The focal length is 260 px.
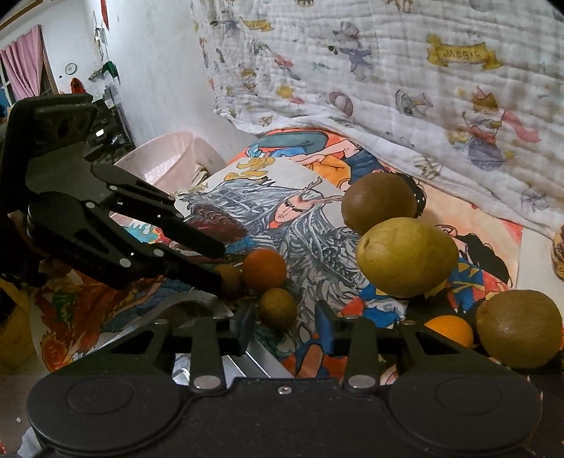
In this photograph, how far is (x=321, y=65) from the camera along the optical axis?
28.3 cm

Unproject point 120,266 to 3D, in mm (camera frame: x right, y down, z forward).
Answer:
(-90, 13, 124)

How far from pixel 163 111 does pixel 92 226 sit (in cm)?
120.1

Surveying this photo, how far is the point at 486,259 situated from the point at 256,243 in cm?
20.7

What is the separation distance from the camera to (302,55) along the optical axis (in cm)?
29.7

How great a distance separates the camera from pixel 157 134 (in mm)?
1400

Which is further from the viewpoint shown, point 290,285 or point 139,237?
point 139,237

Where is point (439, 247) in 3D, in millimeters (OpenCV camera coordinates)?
(97, 3, 145)

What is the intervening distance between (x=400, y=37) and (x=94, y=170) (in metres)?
0.308

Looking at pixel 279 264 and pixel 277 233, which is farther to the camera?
pixel 277 233

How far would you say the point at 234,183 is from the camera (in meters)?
0.312

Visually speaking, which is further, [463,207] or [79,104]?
[463,207]

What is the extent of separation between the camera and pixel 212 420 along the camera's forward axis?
41 mm

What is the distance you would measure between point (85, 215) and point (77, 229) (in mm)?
24

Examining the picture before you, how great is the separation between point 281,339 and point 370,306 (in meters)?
0.065

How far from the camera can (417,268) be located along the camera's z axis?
0.144 metres

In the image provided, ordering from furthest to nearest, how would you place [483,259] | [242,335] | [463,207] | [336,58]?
[336,58]
[463,207]
[483,259]
[242,335]

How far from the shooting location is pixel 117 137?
9.930 ft

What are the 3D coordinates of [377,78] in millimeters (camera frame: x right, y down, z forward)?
(101, -179, 234)

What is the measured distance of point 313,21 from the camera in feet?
0.787

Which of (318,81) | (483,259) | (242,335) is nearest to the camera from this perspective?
(242,335)

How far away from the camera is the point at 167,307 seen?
187 millimetres

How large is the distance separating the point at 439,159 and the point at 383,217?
113mm
